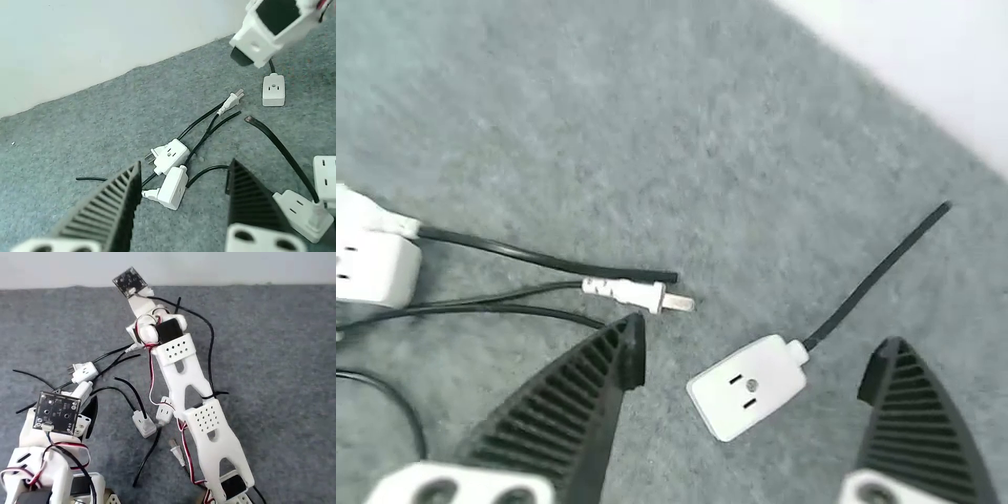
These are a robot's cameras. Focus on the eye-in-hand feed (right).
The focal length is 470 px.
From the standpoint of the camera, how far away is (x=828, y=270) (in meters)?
0.25

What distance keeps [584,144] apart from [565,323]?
0.09 m

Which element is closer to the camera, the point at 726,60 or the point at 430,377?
the point at 430,377

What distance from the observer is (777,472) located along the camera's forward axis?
225 mm

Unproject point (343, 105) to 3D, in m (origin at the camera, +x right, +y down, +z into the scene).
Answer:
(-0.169, -0.074, 0.236)

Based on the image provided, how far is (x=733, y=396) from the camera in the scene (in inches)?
8.32

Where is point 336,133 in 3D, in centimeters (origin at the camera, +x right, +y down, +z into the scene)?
(-17.0, -5.8, 23.3)

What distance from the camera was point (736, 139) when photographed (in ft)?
0.87

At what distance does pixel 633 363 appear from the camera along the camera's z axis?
115 mm

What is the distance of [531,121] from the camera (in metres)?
0.25

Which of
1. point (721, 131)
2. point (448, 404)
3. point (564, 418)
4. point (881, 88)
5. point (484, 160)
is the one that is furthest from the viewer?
point (881, 88)

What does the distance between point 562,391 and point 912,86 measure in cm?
27.6

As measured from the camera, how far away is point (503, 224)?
0.23 metres

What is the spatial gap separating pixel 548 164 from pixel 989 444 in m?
0.27

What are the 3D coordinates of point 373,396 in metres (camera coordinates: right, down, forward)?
(-0.136, 0.063, 0.208)

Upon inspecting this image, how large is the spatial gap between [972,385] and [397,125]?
0.33m

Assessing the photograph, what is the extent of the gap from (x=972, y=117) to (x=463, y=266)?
0.29 meters

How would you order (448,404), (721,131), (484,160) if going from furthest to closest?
1. (721,131)
2. (484,160)
3. (448,404)

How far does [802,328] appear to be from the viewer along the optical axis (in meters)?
0.24

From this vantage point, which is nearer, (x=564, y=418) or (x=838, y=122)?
(x=564, y=418)

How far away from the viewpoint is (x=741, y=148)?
0.864ft

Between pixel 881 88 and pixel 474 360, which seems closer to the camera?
pixel 474 360

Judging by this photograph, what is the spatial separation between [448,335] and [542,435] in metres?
0.16
